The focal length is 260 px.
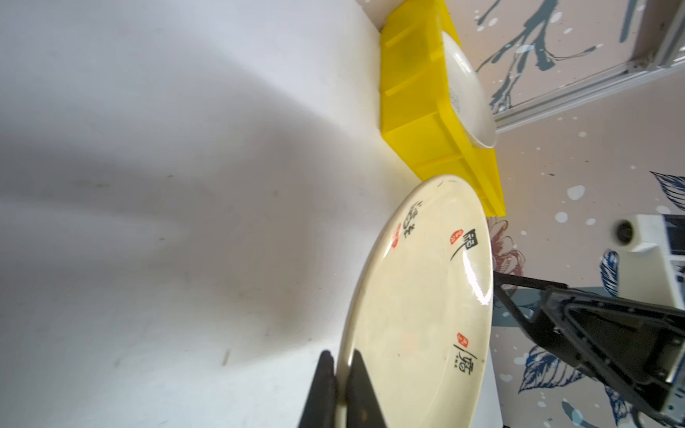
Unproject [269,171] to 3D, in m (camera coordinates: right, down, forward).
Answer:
(-0.056, -0.030, 0.201)

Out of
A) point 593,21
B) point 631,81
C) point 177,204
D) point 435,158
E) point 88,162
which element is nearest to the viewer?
point 88,162

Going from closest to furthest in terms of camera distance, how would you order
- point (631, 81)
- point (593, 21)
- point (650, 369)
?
point (650, 369), point (593, 21), point (631, 81)

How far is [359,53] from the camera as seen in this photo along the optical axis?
0.369 metres

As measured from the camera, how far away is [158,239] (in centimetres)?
13.4

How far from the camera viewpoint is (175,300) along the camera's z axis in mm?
136

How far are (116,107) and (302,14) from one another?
221 mm

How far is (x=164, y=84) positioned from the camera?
0.496ft

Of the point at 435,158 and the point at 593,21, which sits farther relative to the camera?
the point at 593,21

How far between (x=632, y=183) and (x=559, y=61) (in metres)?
0.289

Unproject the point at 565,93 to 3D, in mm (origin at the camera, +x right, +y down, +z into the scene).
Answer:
(548, -277, 650)

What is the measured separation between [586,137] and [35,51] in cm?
88.6

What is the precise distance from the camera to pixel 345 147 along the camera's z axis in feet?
0.967

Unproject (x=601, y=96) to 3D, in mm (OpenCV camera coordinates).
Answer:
(608, -258, 622)

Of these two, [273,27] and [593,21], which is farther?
[593,21]

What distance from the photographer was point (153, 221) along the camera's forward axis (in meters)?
0.134

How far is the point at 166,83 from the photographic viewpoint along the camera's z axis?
0.499ft

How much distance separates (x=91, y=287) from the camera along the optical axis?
0.366 ft

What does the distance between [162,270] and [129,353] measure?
0.118 feet

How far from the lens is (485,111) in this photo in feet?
1.583

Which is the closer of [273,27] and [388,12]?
[273,27]

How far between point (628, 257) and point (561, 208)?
1.585 ft
